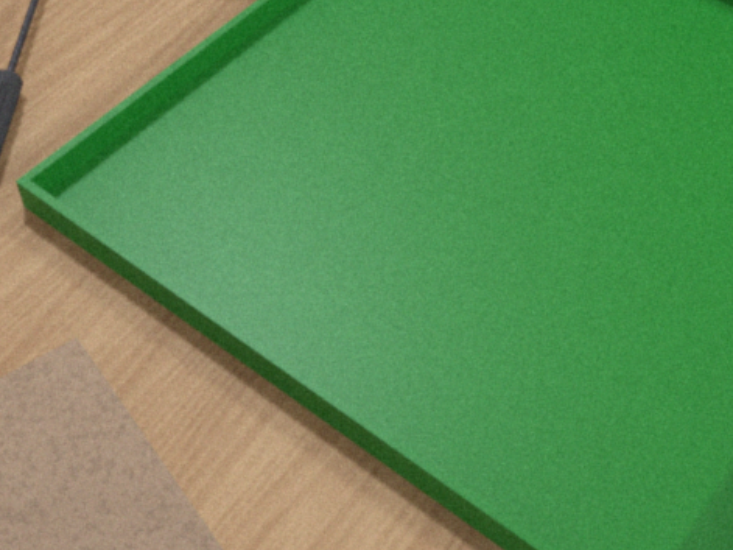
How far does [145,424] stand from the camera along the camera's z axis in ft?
1.302

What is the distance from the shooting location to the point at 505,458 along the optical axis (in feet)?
1.272

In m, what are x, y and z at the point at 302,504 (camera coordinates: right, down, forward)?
(-0.020, 0.073, 0.381)

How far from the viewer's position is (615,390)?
0.404 metres

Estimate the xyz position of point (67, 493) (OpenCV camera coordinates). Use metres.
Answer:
(-0.086, 0.062, 0.347)

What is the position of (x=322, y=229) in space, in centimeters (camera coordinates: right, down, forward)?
(-1.6, -1.7, 44.3)

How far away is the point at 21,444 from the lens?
0.356 meters

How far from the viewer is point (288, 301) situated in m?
0.424

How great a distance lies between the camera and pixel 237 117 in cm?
47.7

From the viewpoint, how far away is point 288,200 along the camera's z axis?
452 millimetres

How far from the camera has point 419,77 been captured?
49.3 cm

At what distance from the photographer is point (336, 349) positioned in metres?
0.412
